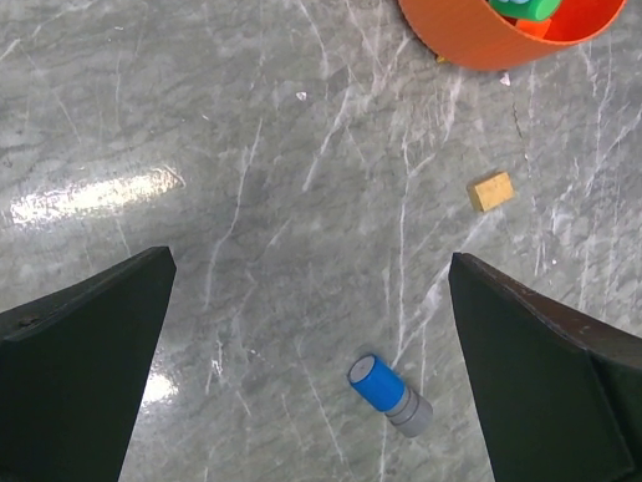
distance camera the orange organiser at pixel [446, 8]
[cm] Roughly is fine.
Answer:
About 31 centimetres
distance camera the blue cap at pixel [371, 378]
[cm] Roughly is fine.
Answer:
About 33 centimetres
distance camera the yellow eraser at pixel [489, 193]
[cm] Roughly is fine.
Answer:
About 38 centimetres
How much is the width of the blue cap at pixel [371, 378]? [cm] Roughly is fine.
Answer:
About 3 centimetres
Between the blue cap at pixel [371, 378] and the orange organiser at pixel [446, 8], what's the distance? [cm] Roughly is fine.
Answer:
About 25 centimetres
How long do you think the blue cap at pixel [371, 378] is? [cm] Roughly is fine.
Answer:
About 4 centimetres
